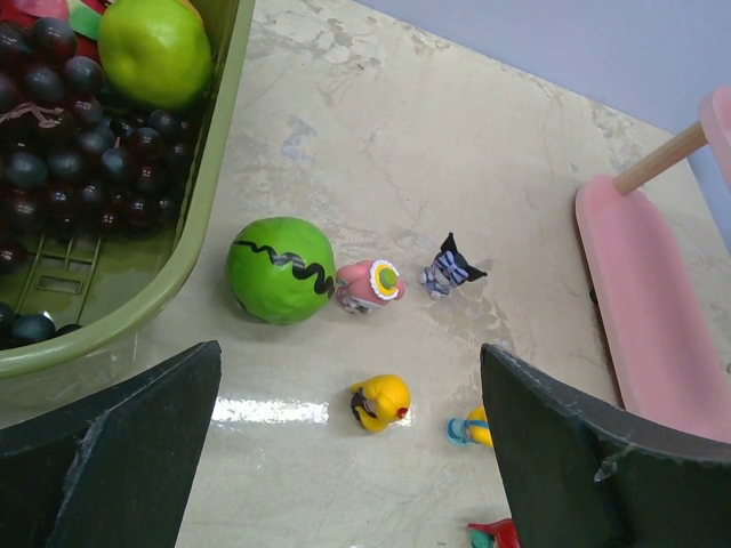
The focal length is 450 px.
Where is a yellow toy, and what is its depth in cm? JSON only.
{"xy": [382, 399], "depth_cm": 31.6}
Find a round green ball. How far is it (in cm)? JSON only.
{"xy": [275, 251], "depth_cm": 29.9}
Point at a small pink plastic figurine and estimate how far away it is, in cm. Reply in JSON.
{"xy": [369, 284], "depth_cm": 35.0}
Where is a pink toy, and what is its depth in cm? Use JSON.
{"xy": [668, 368], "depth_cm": 50.9}
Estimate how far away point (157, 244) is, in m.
0.324
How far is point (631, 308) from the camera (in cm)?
52.3
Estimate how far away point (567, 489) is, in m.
0.083
